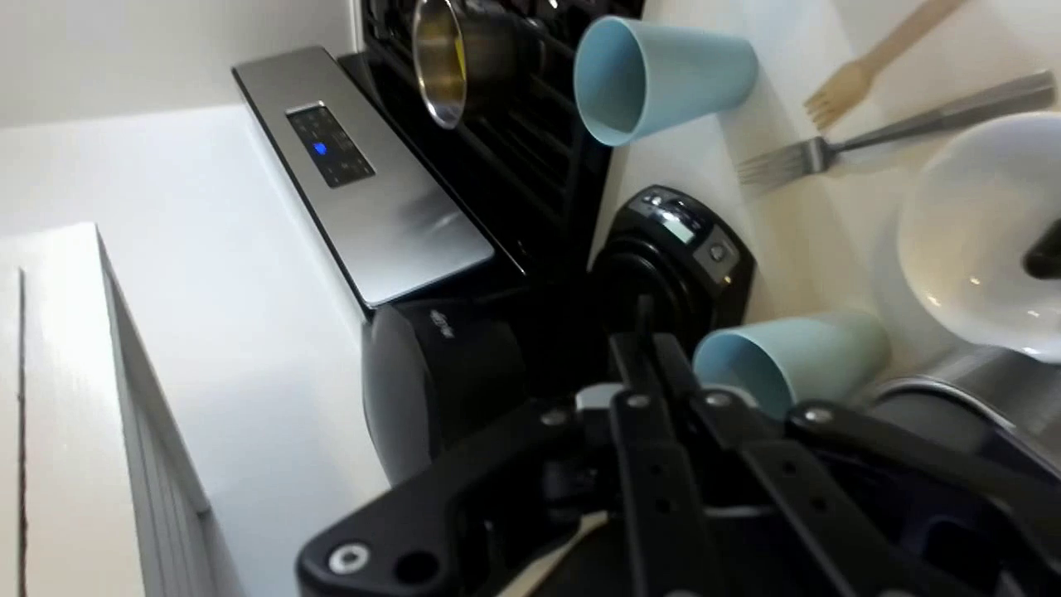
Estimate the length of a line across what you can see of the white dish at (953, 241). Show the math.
Actual size: about 12.6 cm
Edges: (978, 125), (978, 343)
Apparent size = 343 - 125 = 218 px
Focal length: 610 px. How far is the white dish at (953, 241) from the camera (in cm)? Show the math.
Depth = focal length * actual size / apparent size = 610 * 12.6 / 218 = 35.3 cm
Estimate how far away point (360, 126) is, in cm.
113.4
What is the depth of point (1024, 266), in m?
0.351
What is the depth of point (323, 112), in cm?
116.4
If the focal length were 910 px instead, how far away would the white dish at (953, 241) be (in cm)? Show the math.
Depth = focal length * actual size / apparent size = 910 * 12.6 / 218 = 52.6 cm
